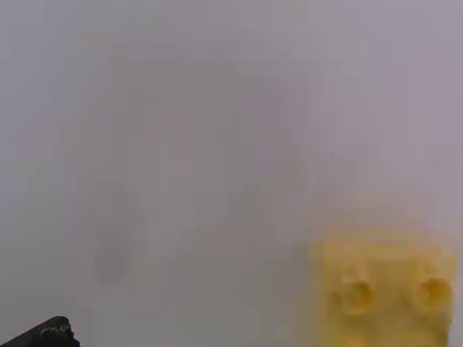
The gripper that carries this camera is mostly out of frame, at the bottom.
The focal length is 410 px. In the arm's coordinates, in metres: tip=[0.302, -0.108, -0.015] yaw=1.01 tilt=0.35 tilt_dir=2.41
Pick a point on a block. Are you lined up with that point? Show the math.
Block: at (381, 294)
Going straight down, the gripper lands at: (265, 308)
Error right in the picture ~ 0.026 m
Error up in the picture ~ 0.012 m
Picture right, in the arm's axes = (cos(yaw), sin(yaw)) = (cos(1.01), sin(1.01)) = (0.532, 0.847)
Picture up, in the arm's axes = (-sin(yaw), cos(yaw)) = (-0.847, 0.532)
Move = error right * picture right + error up * picture up = 0.026 * (0.532, 0.847) + 0.012 * (-0.847, 0.532) = (0.004, 0.028) m
Target = tip + move = (0.302, -0.108) + (0.004, 0.028) = (0.306, -0.080) m
Distance to move = sqrt(0.004**2 + 0.028**2) = 0.028 m
Lined up (within 0.02 m)? 0.028 >= 0.02, so no
